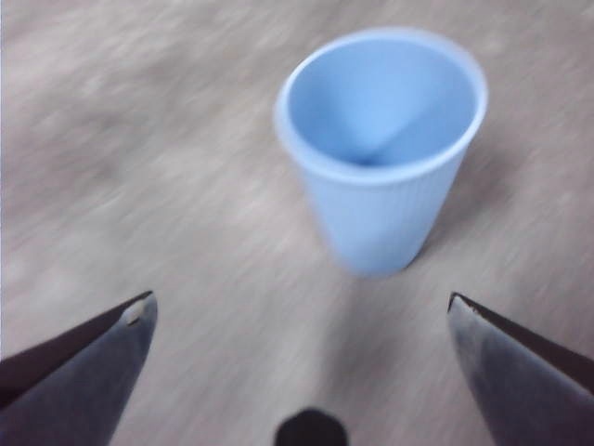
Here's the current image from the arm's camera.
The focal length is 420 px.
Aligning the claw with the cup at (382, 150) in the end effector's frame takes 4 cm to the right and 3 cm up.
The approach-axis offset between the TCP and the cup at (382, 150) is 11 cm.
